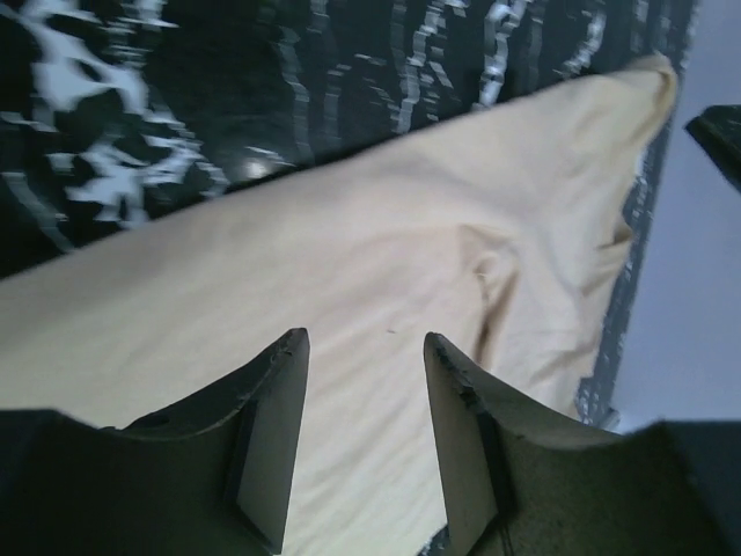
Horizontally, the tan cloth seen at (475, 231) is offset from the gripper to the right.
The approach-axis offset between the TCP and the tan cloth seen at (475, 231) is 5 in.
